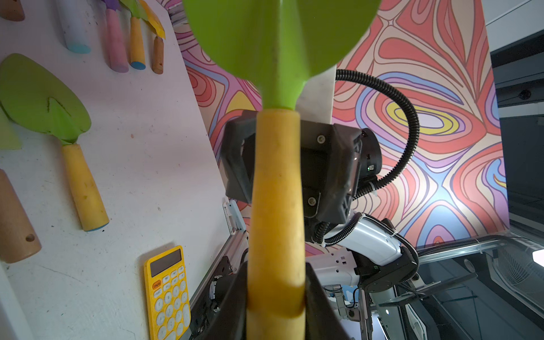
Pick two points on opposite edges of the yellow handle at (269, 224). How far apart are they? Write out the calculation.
True span ≈ 2.0 cm
Endpoints: (251, 224), (303, 224)
Span in pixels = 303 − 251 = 52 px
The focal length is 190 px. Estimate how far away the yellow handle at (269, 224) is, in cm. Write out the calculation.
Distance from the camera = focal length × true span ÷ span in pixels = 190 × 2.0 ÷ 52 = 7.3 cm
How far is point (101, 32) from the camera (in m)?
0.335
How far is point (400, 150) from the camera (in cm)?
63.9
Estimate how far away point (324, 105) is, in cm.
17.1
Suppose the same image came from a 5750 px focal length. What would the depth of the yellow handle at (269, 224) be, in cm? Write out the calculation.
Distance from the camera = focal length × true span ÷ span in pixels = 5750 × 2.0 ÷ 52 = 221.2 cm
